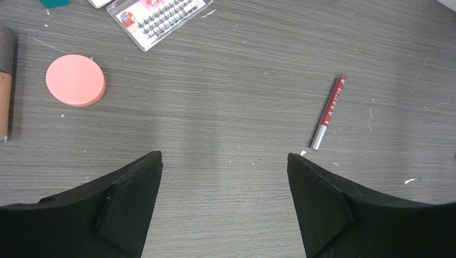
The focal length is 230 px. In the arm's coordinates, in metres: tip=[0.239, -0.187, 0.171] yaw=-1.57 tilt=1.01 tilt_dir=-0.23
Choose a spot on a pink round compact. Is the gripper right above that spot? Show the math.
Pink round compact: at (75, 77)
Where the gripper would land: (184, 156)
Gap right in the image ≈ -0.122 m
Gap up in the image ≈ 0.084 m
Image right, in the arm's axes = (cos(yaw), sin(yaw)) = (cos(-1.57), sin(-1.57)) = (0.001, -1.000)
Image up, in the arm's axes = (-sin(yaw), cos(yaw)) = (1.000, 0.001)
Move = gap right * image right + gap up * image up = -0.122 * (0.001, -1.000) + 0.084 * (1.000, 0.001) = (0.084, 0.122) m
Target = tip + move = (0.239, -0.187) + (0.084, 0.122) = (0.323, -0.065) m
Length of the move = sqrt(0.084^2 + 0.122^2) = 0.148 m
Lined up (within 0.02 m)? 0.148 >= 0.02, so no
